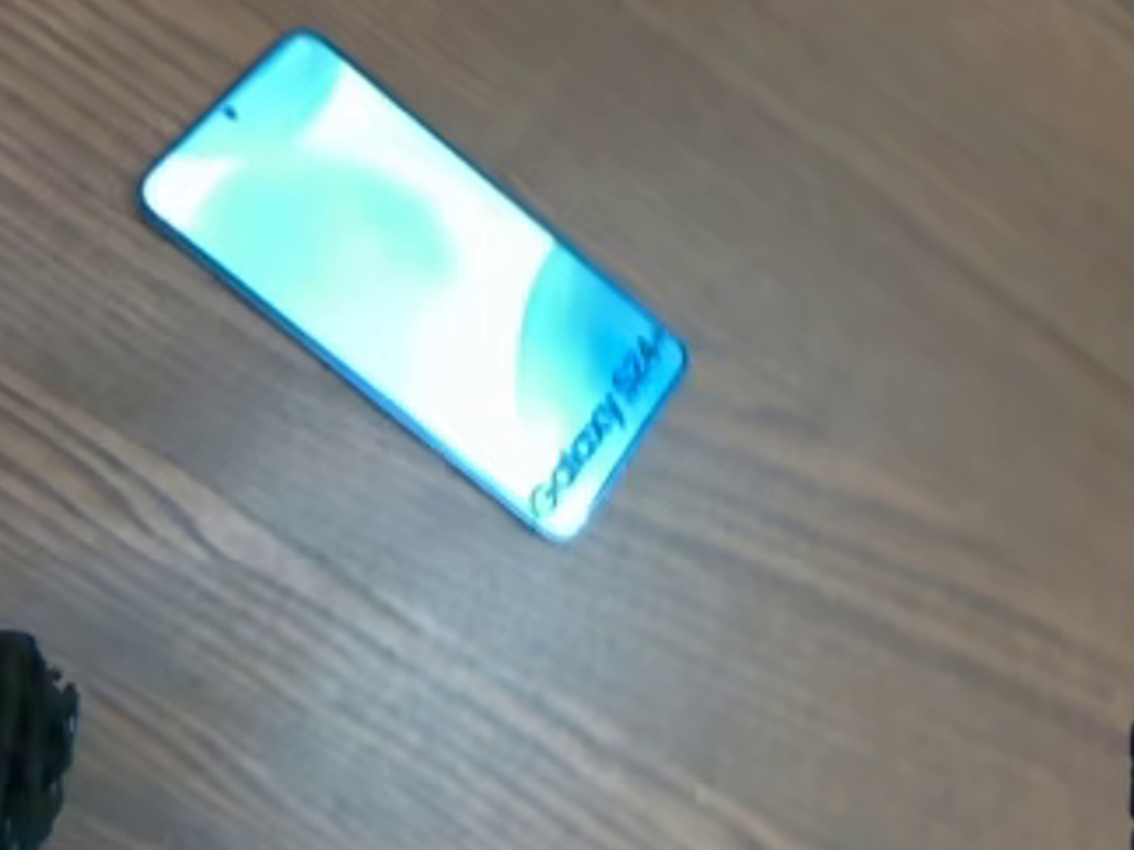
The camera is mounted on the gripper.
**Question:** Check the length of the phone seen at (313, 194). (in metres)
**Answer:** 0.159 metres.

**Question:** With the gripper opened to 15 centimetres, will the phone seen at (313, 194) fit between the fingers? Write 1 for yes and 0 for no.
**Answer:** 1

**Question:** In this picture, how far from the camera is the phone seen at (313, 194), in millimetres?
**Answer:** 333 millimetres.

